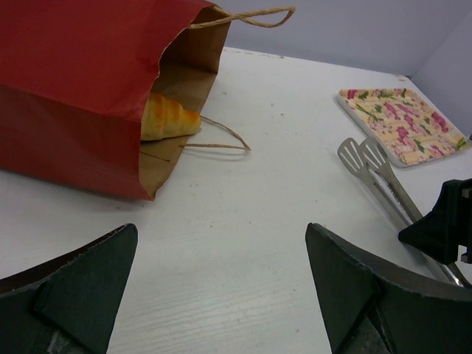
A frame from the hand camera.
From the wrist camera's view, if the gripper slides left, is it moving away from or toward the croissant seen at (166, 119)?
toward
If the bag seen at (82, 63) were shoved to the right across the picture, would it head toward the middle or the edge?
the middle
